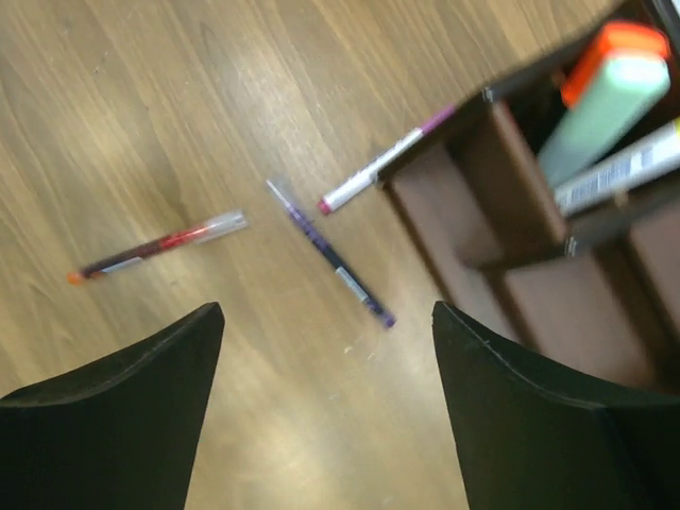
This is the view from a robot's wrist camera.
[request] How far apart are the point at column 415, row 372 and the point at column 380, row 73 in real space, point to point?
[reply] About 22.6 centimeters.
[request] Camera-to-point at column 649, row 223 range?
[reply] Approximately 18.4 centimeters.
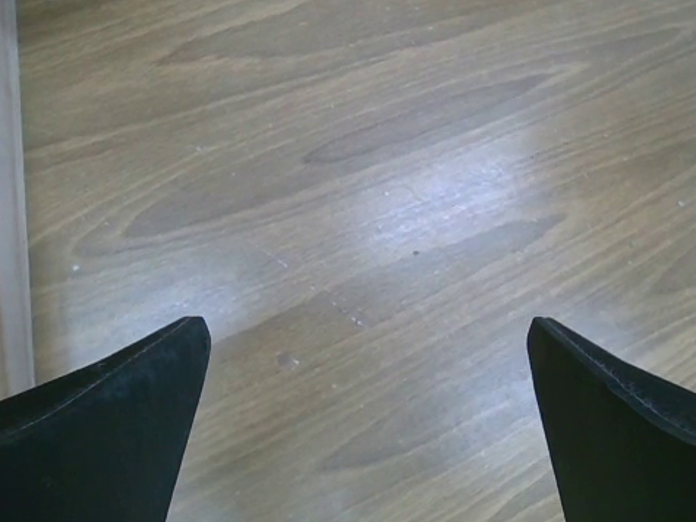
[request] How far apart are the point at column 101, row 267 and the point at column 692, row 499 in real space, point to point?
[reply] About 27.0 centimeters.
[request] Camera-to-point at column 220, row 228 range?
[reply] Approximately 29.5 centimeters.
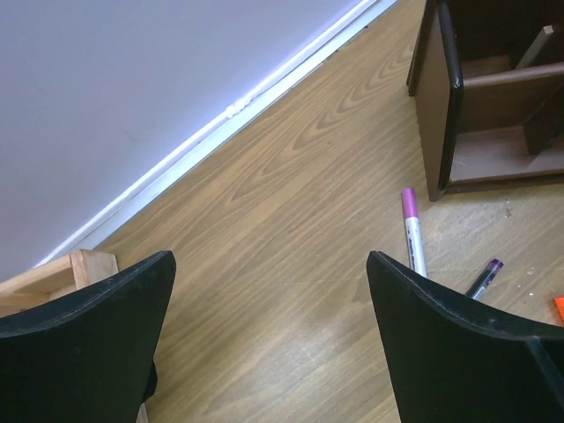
[request] How far apart are the point at column 102, row 409 and the point at column 333, row 232 in real space, point to point?
[reply] About 29.0 centimeters.
[request] Camera-to-point at column 333, row 232 range?
[reply] Approximately 36.1 centimeters.
